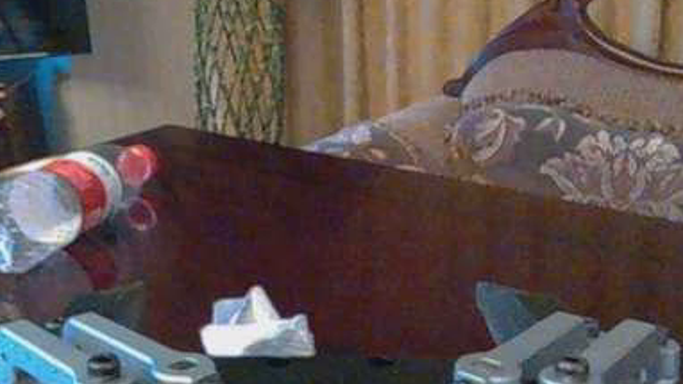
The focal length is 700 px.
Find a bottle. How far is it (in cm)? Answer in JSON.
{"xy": [29, 215], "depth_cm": 47.4}
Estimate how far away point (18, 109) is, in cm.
244.1
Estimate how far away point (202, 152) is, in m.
0.744
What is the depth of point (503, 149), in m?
1.490
